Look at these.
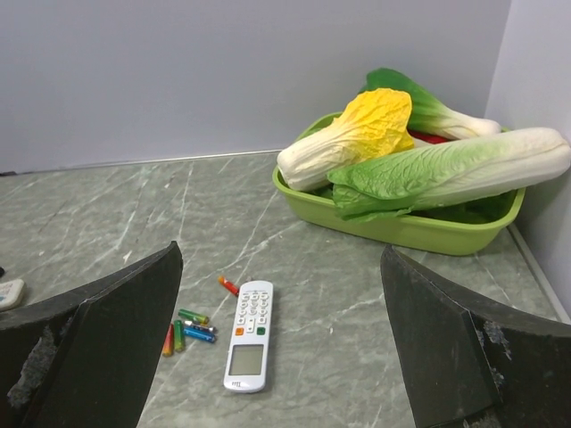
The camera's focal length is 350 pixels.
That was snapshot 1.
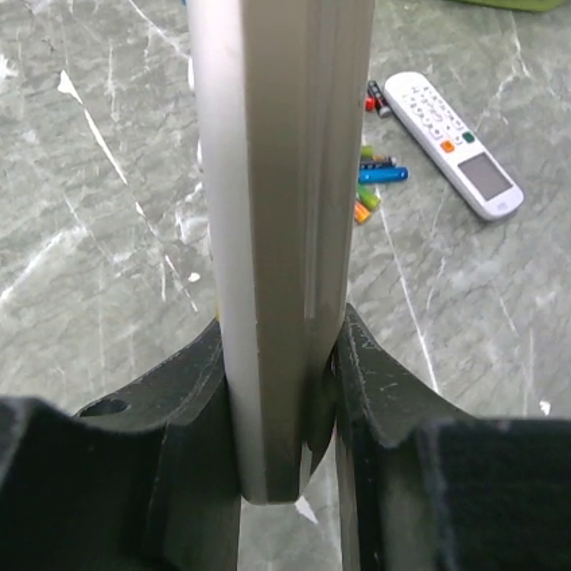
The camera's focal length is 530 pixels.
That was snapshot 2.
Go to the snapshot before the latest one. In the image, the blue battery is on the left.
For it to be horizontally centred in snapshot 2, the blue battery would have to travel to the left.
